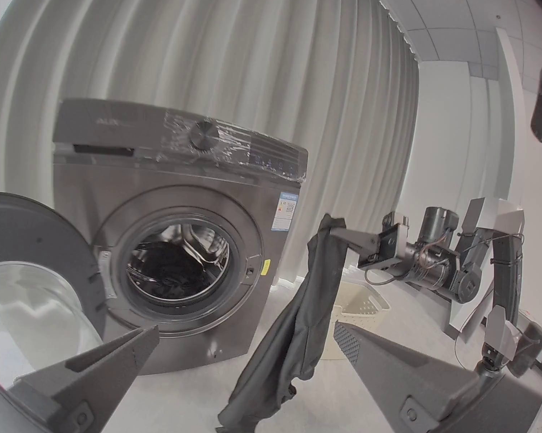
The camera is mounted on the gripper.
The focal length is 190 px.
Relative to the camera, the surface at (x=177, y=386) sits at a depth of 17.3 inches.
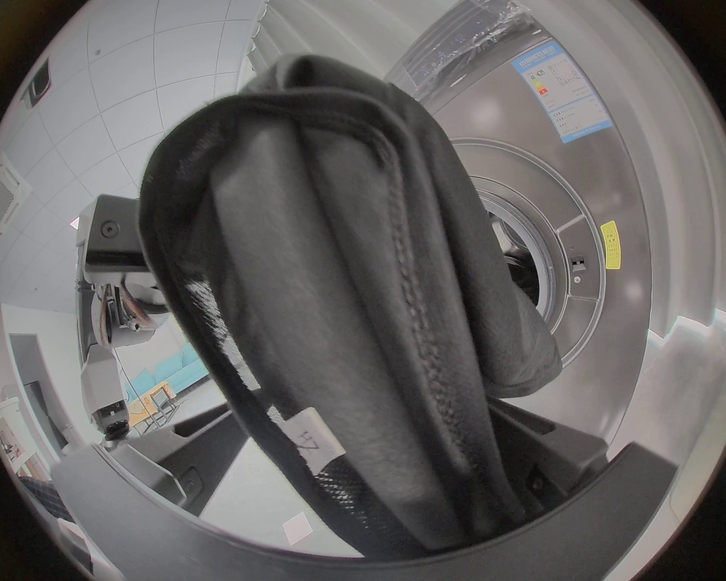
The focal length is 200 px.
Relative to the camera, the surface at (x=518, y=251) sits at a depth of 17.3 inches.
